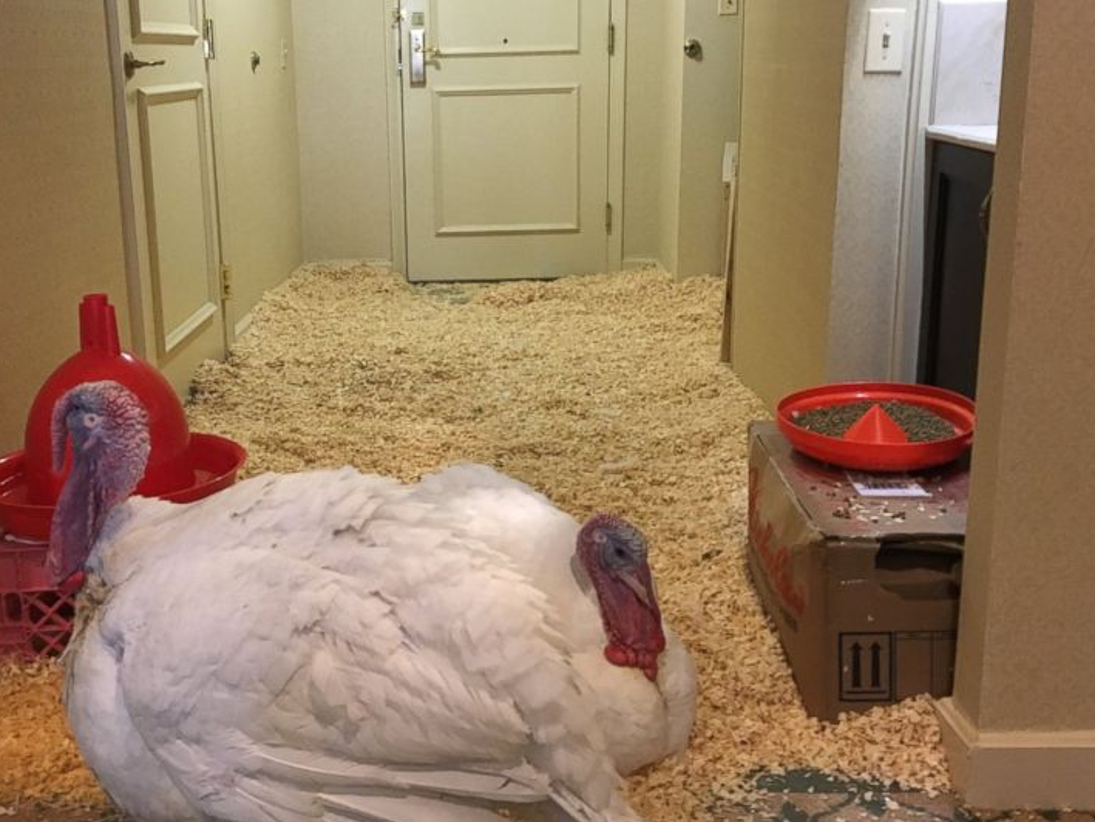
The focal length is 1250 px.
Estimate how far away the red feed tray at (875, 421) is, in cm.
221.7
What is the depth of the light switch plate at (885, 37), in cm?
271.3
